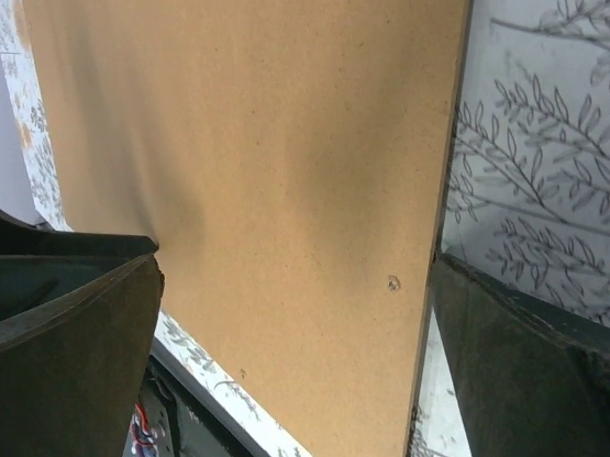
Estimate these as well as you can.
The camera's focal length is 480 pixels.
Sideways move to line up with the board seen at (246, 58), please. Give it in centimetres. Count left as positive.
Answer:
2.1
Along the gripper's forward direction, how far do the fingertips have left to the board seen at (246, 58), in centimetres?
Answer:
9.2
